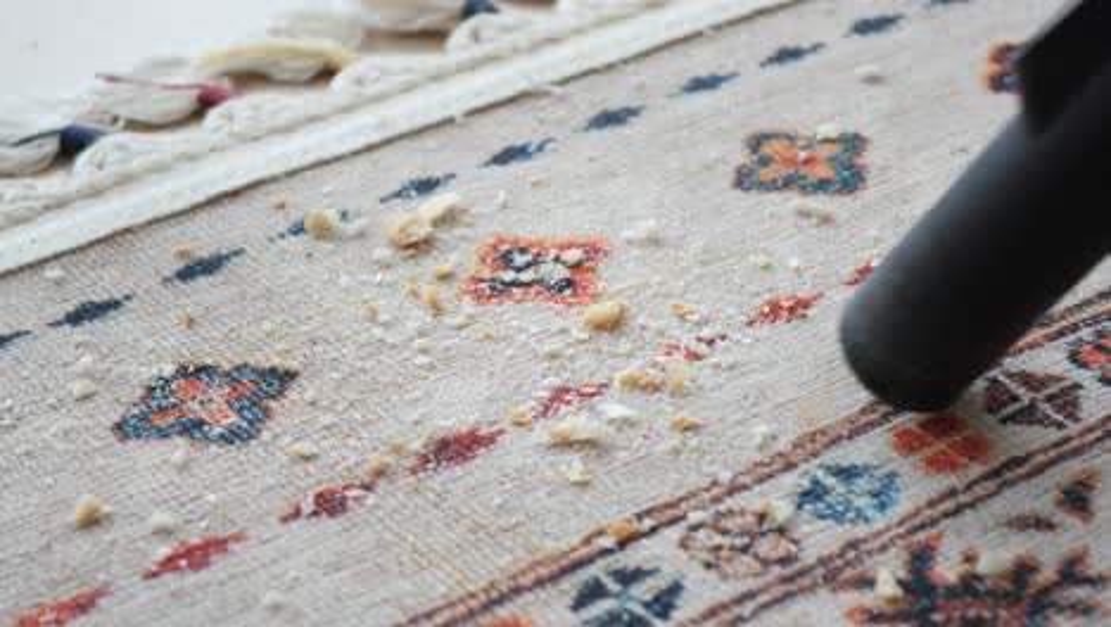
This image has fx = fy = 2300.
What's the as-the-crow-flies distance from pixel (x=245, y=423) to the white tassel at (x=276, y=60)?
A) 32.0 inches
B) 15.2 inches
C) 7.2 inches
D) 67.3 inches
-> C
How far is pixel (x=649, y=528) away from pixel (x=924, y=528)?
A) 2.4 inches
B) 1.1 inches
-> A
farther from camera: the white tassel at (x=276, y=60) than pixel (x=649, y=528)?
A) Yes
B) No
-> A
